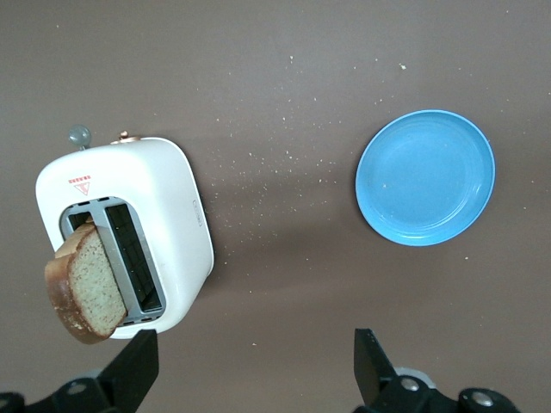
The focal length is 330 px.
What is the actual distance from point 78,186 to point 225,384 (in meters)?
0.439

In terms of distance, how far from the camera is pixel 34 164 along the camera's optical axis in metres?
0.496

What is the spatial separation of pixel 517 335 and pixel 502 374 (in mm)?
80

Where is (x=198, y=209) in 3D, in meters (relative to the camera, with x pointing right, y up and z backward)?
(-0.115, 0.001, -0.478)

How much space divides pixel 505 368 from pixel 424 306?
0.650ft

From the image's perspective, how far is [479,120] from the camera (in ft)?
1.562

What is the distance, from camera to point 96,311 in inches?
12.79

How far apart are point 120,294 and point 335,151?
33.8 centimetres

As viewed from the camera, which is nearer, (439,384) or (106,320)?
(106,320)

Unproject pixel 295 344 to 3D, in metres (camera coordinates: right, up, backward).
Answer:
(0.030, -0.232, -0.573)

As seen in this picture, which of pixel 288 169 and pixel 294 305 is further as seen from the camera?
pixel 294 305

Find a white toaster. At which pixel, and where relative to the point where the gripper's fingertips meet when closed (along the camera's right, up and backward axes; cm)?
(164, 216), offset (-11.2, 5.5, -19.4)

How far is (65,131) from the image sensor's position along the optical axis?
19.01 inches

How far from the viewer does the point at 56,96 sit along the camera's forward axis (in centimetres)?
47.1

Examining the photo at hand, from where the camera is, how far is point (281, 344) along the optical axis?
22.57 inches

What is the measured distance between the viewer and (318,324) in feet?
1.846

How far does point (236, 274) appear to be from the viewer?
0.540m

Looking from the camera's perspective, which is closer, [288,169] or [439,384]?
[288,169]

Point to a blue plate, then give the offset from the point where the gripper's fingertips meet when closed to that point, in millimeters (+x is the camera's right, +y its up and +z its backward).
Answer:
[426, 176], offset (229, 111, -326)
